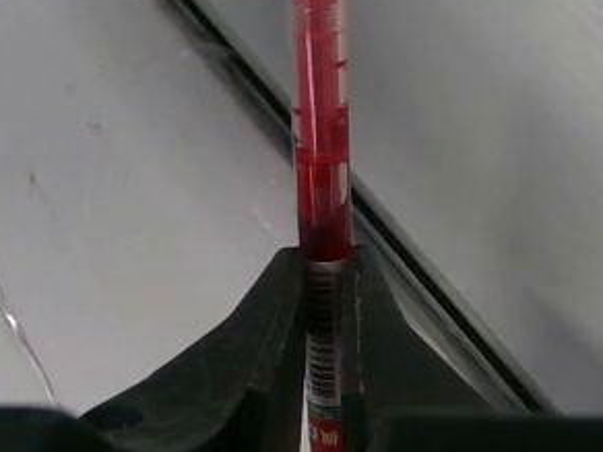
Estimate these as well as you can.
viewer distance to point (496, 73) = 0.201 m
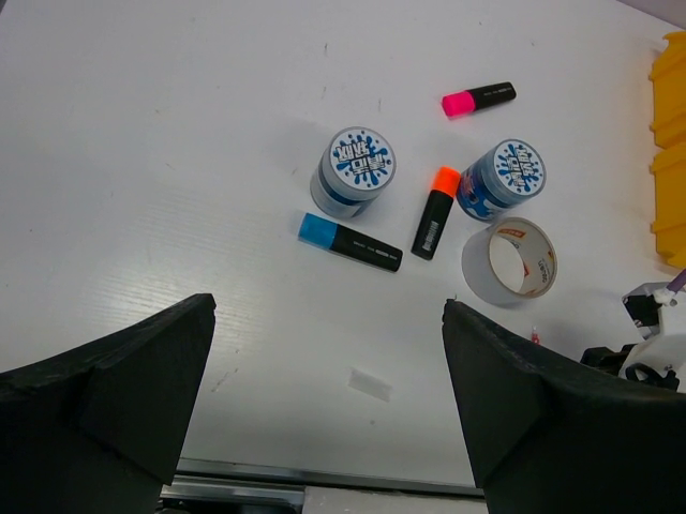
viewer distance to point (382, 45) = 0.492 m
